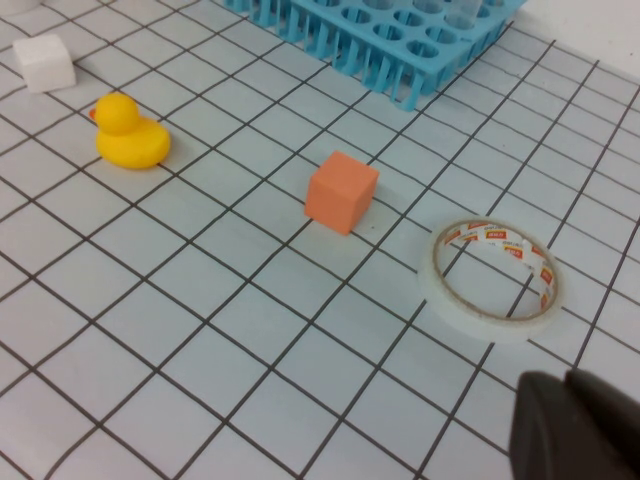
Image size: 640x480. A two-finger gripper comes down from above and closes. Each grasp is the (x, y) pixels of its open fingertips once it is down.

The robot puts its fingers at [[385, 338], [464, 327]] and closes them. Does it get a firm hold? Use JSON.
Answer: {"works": false, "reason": "finger_hits_object"}

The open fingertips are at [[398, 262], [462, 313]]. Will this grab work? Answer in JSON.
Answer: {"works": false, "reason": "finger_hits_object"}

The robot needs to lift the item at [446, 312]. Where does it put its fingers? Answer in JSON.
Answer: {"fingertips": [[521, 301], [567, 329]]}

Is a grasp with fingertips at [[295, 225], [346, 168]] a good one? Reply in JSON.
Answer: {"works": true}

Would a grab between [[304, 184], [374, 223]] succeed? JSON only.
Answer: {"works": true}

